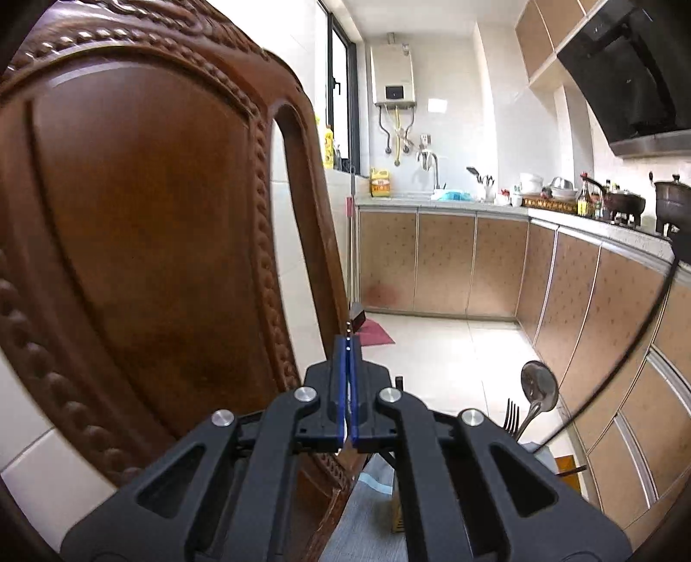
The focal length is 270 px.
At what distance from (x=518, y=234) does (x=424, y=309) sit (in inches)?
32.54

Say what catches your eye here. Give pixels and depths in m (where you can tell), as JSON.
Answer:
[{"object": "grey-blue cloth", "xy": [367, 510]}, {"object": "metal ladle", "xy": [538, 385], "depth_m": 0.221}]

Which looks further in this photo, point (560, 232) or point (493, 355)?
point (493, 355)

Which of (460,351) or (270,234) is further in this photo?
(460,351)

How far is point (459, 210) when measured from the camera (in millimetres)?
1518

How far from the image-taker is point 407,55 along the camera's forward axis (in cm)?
156.4

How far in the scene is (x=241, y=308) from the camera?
163 millimetres

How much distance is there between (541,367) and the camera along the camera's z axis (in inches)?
8.51

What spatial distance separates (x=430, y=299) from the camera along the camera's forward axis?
1746 mm

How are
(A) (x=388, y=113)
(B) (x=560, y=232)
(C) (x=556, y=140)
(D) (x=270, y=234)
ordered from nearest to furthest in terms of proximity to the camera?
(D) (x=270, y=234), (B) (x=560, y=232), (C) (x=556, y=140), (A) (x=388, y=113)

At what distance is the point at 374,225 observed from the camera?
1.708 m

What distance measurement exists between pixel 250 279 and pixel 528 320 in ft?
5.573

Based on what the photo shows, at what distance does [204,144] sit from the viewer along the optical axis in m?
0.137

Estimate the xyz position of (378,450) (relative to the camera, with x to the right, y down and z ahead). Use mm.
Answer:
(10, 53, 67)

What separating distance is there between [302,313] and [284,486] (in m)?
0.982

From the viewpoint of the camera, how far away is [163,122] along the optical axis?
10.4cm

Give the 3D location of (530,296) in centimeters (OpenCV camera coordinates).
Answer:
(113.8, 13.4, 136.0)

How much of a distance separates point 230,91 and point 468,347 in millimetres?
1581
